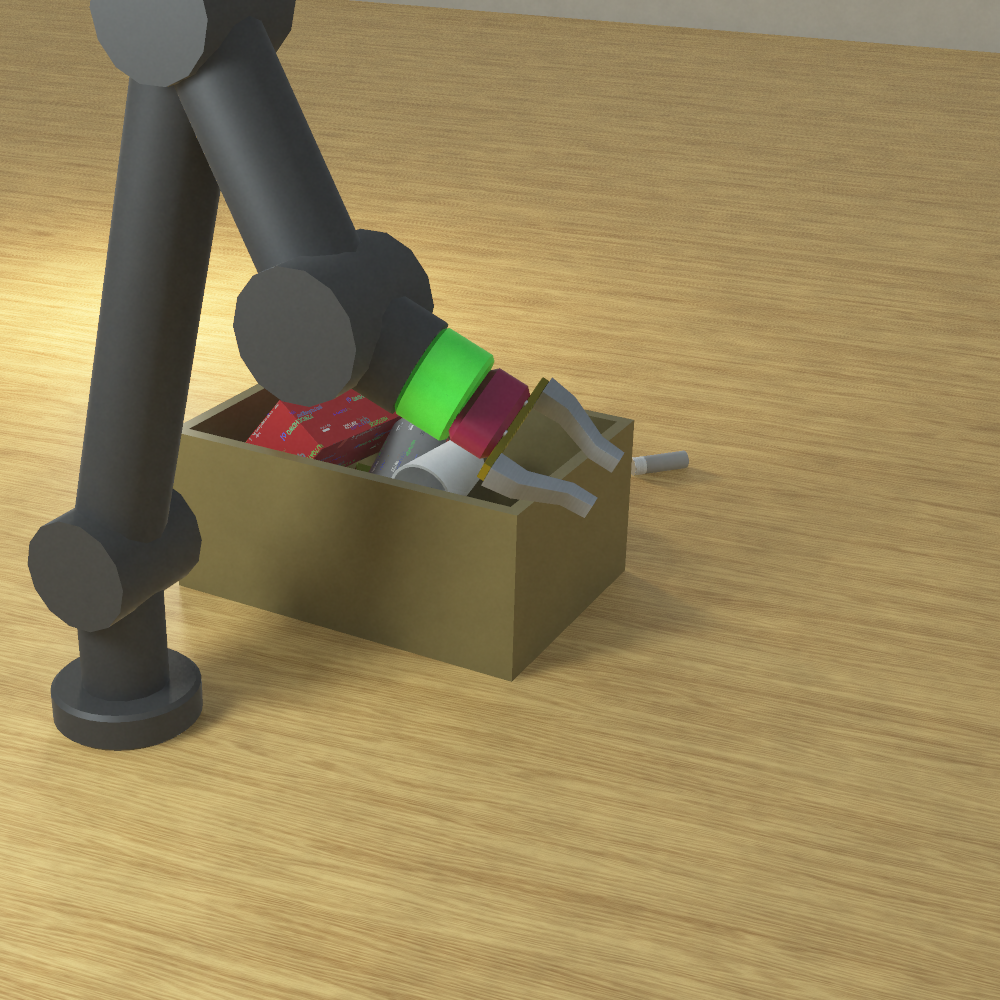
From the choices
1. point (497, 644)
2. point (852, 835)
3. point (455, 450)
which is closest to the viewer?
point (852, 835)

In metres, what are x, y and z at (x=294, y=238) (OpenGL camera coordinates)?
(-0.140, 0.178, -1.147)

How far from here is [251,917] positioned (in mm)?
1243

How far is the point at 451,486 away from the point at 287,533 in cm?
16.4

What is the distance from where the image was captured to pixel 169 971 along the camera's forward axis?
118.7 centimetres

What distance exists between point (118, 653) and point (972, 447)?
114.4 centimetres

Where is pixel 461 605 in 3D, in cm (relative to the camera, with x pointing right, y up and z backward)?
(-3.5, -9.7, -155.0)

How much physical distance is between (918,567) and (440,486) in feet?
1.706

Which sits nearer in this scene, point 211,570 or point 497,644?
point 497,644

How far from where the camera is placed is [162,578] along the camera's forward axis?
1413 mm

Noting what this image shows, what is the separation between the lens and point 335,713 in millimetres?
1499

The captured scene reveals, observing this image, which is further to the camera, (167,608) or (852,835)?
(167,608)

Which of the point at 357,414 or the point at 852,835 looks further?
the point at 357,414

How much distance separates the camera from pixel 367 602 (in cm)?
160.2

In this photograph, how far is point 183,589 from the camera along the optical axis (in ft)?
5.588

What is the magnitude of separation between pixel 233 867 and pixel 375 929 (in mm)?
134

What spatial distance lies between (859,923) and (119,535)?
0.655m

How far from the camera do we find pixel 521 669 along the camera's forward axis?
157.0 centimetres

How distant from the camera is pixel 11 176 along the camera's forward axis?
3.179 metres

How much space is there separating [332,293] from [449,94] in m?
2.971

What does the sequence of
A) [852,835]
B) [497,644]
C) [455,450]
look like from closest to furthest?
[852,835]
[497,644]
[455,450]

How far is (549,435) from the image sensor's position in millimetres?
1732

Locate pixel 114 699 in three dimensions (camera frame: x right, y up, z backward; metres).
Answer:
(-0.330, -0.171, -1.443)
